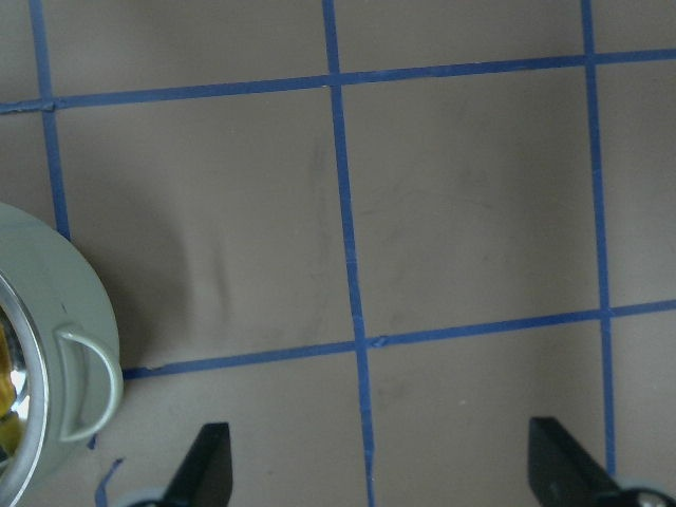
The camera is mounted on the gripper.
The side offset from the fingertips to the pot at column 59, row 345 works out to 18.8 centimetres to the left.
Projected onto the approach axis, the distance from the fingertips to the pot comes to 14.4 centimetres.
